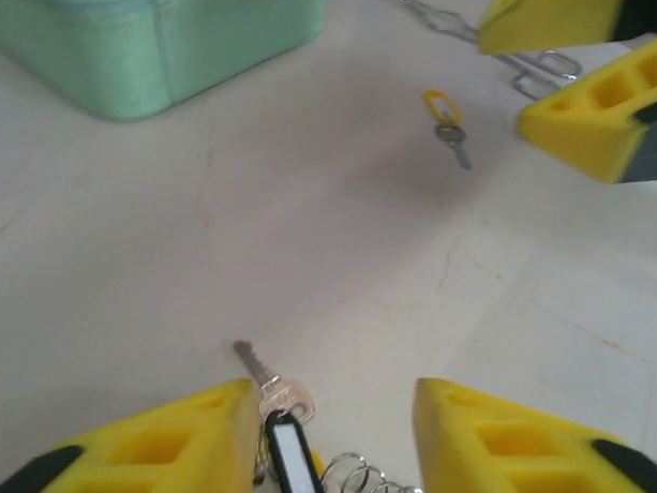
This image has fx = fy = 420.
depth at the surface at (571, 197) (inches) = 13
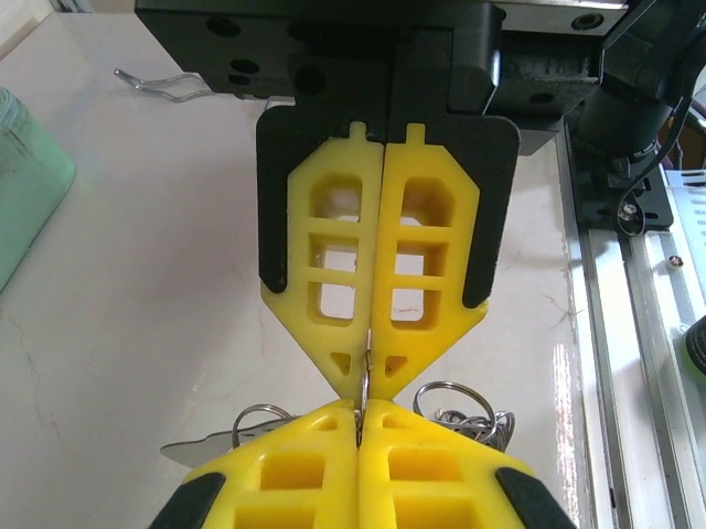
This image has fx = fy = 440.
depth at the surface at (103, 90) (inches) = 21
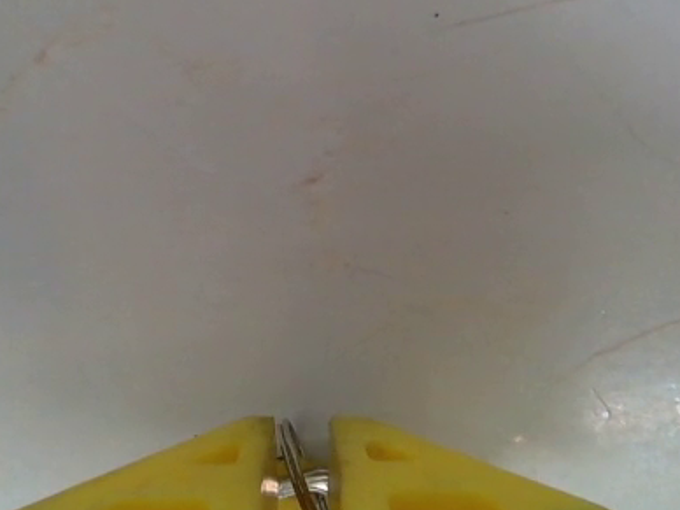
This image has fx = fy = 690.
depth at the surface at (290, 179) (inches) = 4
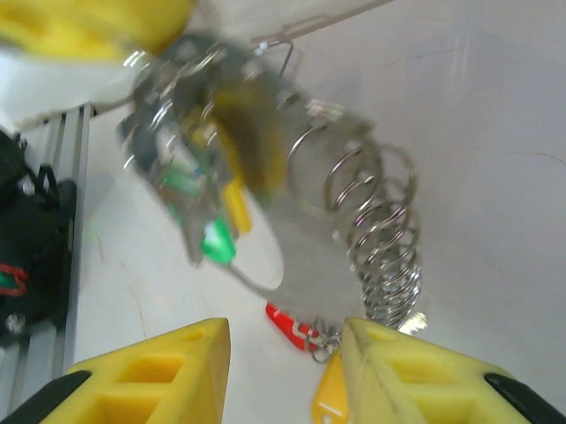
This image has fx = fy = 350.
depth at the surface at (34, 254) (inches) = 12
